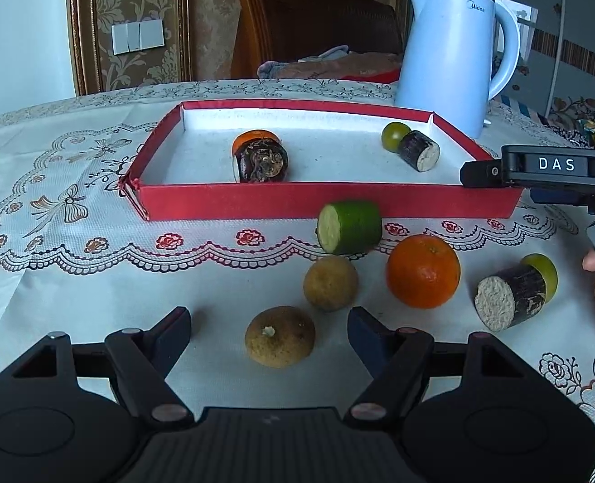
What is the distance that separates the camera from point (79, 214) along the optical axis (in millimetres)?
224

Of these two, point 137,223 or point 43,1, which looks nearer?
point 137,223

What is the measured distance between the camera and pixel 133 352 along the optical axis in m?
0.080

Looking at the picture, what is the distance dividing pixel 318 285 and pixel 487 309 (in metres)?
0.101

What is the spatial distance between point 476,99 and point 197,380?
1.634ft

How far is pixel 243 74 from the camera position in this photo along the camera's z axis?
1158 millimetres

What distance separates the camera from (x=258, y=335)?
139mm

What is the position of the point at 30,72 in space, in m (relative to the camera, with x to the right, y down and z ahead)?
(-0.682, -0.437, 0.591)

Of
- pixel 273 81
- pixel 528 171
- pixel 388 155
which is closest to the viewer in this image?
pixel 528 171

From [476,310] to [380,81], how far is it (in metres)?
1.331

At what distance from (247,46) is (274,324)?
121.8cm

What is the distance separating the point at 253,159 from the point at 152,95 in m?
0.392

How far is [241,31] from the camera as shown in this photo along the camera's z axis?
106.9 centimetres

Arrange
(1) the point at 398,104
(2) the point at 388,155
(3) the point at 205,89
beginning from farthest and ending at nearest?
(3) the point at 205,89
(1) the point at 398,104
(2) the point at 388,155

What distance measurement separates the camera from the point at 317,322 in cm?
17.0

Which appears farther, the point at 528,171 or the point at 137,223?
the point at 137,223

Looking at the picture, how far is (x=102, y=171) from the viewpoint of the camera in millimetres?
278

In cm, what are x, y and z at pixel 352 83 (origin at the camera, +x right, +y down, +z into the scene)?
(11.8, -32.4, 64.3)

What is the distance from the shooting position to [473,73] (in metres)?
0.397

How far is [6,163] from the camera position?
0.291m

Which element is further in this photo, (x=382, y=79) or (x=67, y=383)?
(x=382, y=79)

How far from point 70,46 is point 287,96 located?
0.625m

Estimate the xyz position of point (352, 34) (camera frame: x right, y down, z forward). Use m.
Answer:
(0.326, -1.139, 1.619)
